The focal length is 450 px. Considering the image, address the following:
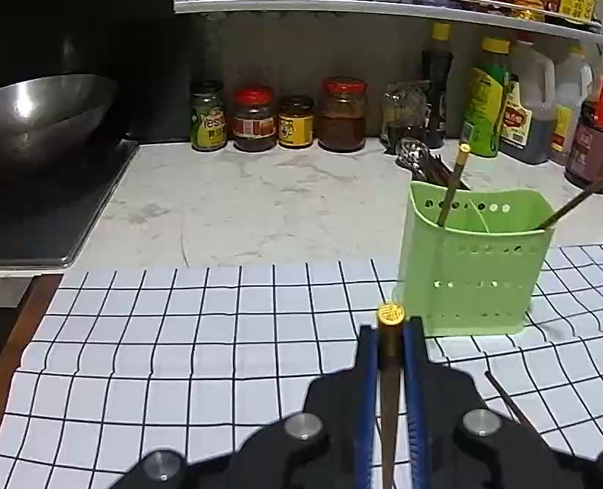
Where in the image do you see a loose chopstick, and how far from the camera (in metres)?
(508, 399), 0.360 metres

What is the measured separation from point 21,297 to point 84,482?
0.33 m

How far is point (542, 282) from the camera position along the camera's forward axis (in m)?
0.51

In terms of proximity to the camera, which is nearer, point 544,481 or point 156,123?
point 544,481

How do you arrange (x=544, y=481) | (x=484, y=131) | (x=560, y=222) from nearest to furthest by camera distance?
(x=544, y=481), (x=560, y=222), (x=484, y=131)

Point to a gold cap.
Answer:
(390, 314)

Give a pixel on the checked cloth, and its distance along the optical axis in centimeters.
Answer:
(212, 359), 41.1 centimeters

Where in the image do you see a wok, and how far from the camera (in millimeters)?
(28, 113), 734 millimeters

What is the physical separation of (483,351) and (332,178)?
42.1 cm

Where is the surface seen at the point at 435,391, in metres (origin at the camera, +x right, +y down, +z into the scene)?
(0.028, 0.032, 0.090)

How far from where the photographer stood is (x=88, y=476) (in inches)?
11.86

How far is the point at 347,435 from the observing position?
0.08 meters

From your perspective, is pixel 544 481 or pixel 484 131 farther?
pixel 484 131

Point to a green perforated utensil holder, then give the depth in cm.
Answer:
(472, 260), 38.7 cm

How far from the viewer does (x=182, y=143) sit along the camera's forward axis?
88.8 cm

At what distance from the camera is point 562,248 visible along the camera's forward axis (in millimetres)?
567

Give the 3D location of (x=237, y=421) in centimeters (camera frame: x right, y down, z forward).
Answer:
(-5.7, 14.6, 35.6)

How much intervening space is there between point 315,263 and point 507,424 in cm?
47.9

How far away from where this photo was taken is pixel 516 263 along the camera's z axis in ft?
1.27

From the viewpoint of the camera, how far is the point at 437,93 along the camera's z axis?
81.2cm

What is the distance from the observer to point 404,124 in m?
0.82

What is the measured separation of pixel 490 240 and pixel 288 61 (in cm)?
59.5
